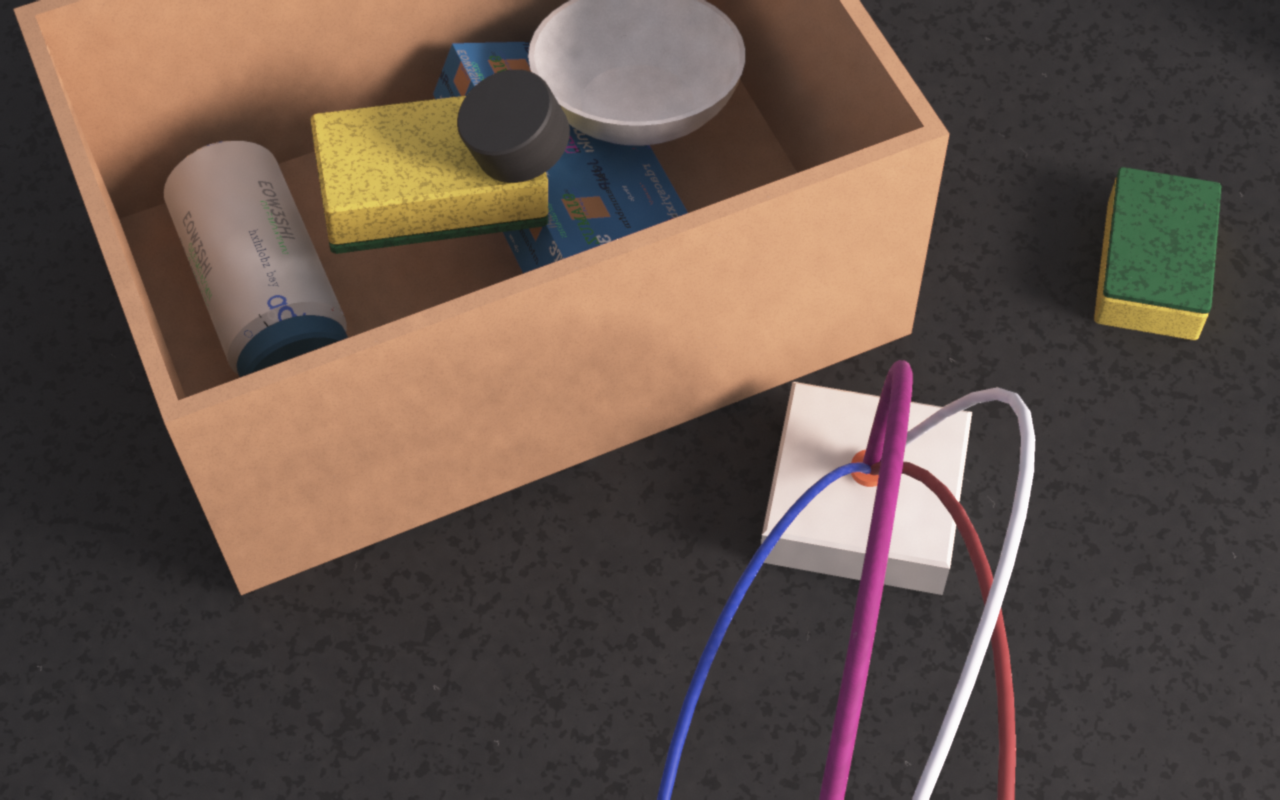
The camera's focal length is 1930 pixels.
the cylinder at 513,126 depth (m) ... 0.938
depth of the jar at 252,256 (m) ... 0.995
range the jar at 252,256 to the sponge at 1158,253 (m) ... 0.479
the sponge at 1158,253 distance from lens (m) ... 1.030
